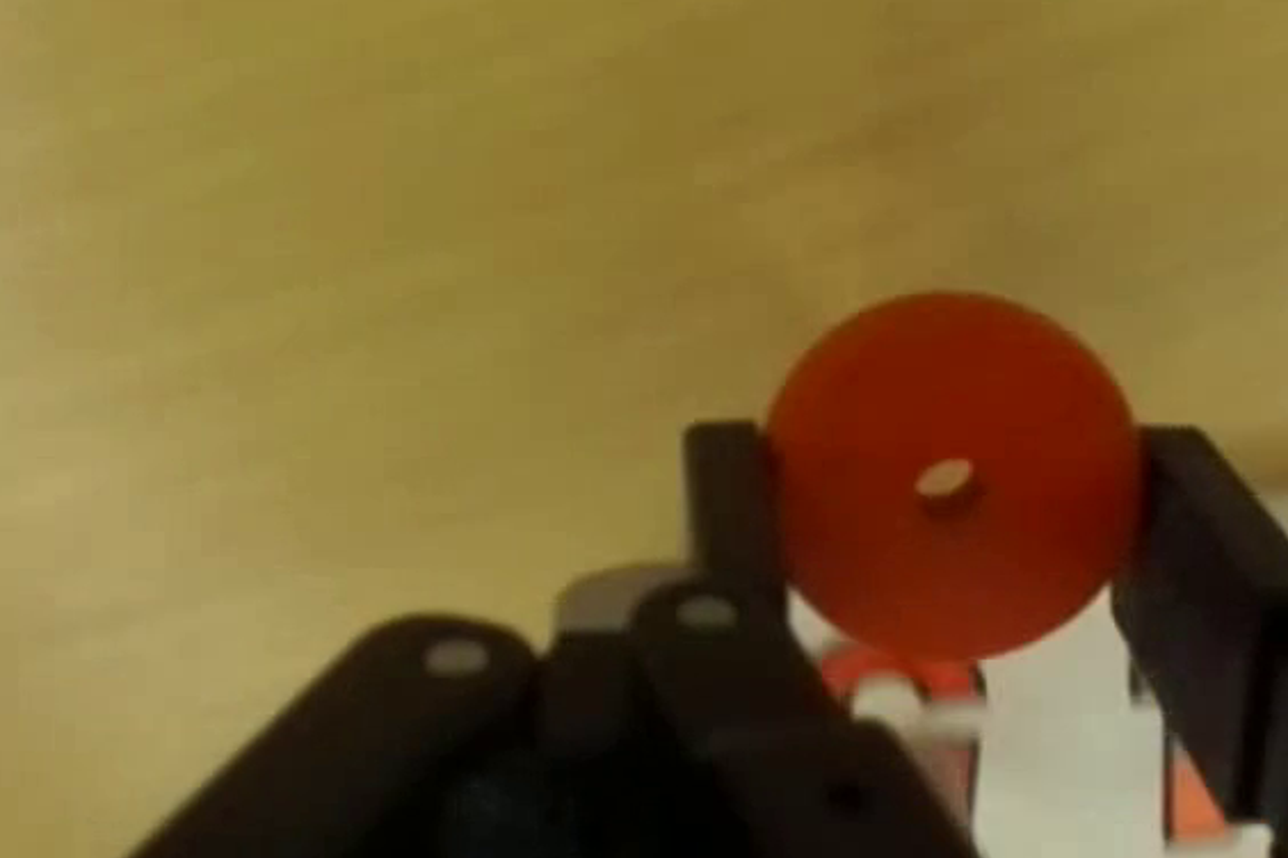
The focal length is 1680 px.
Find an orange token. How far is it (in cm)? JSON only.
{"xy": [948, 373], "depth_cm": 15.7}
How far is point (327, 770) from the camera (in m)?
0.106
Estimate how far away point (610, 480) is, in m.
0.213
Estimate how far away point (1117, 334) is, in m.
0.205
